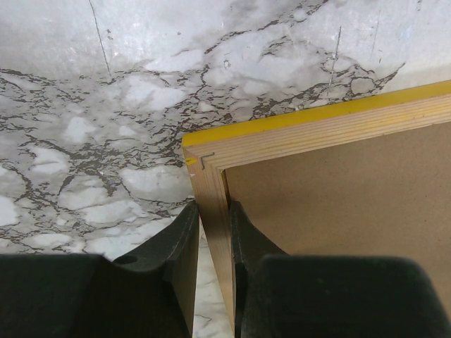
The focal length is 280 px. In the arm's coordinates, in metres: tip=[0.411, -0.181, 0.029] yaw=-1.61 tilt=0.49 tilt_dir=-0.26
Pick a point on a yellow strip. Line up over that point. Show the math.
Yellow strip: pixel (435, 89)
Spot straight below the gripper: (215, 207)
Gap right in the image ~ 0.113 m
Gap up in the image ~ 0.060 m
Image right, in the arm's axes = (cos(yaw), sin(yaw)) = (cos(-1.61), sin(-1.61)) = (-0.039, -0.999)
Image up, in the arm's axes = (-sin(yaw), cos(yaw)) = (0.999, -0.039)
Move = gap right * image right + gap up * image up = 0.113 * (-0.039, -0.999) + 0.060 * (0.999, -0.039) = (0.056, -0.115) m
New position = tip + move = (0.411, -0.181) + (0.056, -0.115) = (0.467, -0.296) m
Distance to move = sqrt(0.056**2 + (-0.115)**2) = 0.128 m
Lined up before the move (within 0.02 m)? 0.128 >= 0.02, so no
